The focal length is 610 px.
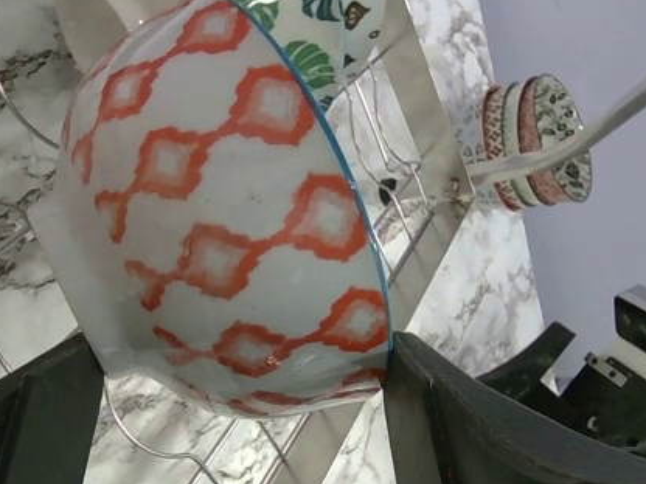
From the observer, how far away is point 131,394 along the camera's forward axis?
0.28 metres

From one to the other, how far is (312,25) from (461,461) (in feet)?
0.48

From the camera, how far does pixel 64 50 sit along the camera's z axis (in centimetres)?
27.6

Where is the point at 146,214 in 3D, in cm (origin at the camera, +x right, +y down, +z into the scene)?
(-3.3, -0.5, 11.1)

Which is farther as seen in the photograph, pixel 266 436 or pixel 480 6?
pixel 480 6

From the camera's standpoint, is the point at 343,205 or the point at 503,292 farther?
the point at 503,292

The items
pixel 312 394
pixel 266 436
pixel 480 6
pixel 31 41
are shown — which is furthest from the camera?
pixel 480 6

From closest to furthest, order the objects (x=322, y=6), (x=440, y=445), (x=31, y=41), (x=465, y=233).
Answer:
(x=440, y=445) < (x=322, y=6) < (x=31, y=41) < (x=465, y=233)

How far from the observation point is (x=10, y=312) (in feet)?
0.78

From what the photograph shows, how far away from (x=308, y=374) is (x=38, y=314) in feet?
0.56

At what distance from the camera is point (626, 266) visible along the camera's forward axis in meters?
0.77

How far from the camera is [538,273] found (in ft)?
2.72

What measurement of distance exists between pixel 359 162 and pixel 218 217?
0.38 meters

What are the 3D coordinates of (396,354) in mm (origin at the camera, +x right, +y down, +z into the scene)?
(16, 25, 135)

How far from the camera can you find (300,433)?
379 millimetres

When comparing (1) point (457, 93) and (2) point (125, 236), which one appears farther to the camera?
(1) point (457, 93)

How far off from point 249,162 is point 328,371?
4.6 cm

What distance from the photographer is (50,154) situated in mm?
262

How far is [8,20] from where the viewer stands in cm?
25.4

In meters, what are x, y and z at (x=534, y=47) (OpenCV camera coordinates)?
(0.251, -0.232, 0.761)

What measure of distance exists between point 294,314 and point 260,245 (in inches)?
0.60

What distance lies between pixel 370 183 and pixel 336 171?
0.38m

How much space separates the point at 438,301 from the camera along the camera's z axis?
56.5 centimetres
